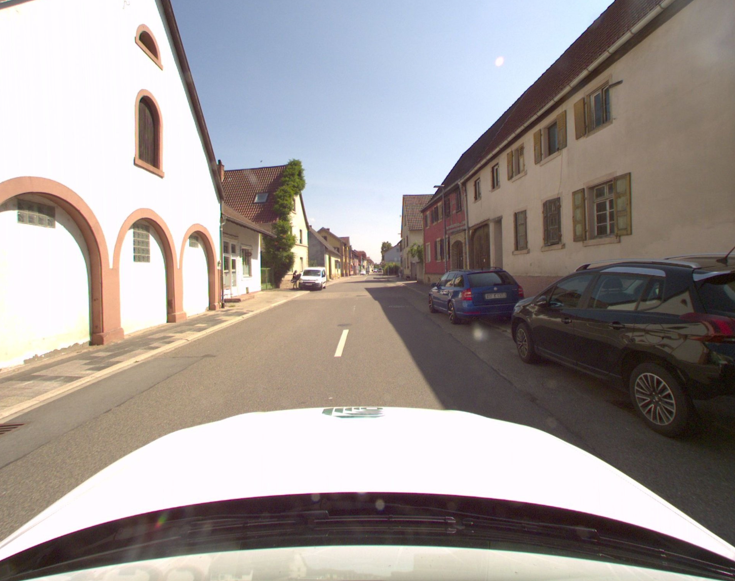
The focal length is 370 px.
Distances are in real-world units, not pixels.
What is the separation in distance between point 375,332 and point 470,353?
8.32 ft

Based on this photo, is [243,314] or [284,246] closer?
[243,314]

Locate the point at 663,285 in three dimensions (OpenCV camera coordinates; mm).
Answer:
(2702, -55, 3604)

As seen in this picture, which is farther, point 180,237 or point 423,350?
point 180,237

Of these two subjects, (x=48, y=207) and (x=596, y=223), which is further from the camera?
(x=596, y=223)

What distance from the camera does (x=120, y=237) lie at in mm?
8358

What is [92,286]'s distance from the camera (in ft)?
25.6

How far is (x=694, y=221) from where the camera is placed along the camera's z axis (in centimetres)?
712

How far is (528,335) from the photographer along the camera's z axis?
5.94 meters

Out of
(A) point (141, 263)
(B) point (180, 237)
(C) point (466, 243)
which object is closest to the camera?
(A) point (141, 263)

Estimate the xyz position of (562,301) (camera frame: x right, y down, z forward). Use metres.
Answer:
(2.68, 0.13, 5.37)

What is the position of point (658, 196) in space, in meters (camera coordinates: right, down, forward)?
(5.91, -1.90, 7.87)

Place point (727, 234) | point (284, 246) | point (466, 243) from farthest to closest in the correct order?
point (284, 246), point (466, 243), point (727, 234)

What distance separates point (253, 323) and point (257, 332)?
5.20ft

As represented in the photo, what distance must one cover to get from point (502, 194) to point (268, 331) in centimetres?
1125

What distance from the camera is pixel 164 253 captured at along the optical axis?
11.0 metres

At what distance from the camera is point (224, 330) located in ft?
32.4

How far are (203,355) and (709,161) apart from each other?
963 cm

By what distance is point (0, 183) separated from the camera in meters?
5.36

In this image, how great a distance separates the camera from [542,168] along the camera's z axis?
12242mm

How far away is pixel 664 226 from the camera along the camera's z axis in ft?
25.5

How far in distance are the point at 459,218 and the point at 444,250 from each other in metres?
3.83

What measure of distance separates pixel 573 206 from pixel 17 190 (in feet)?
41.0
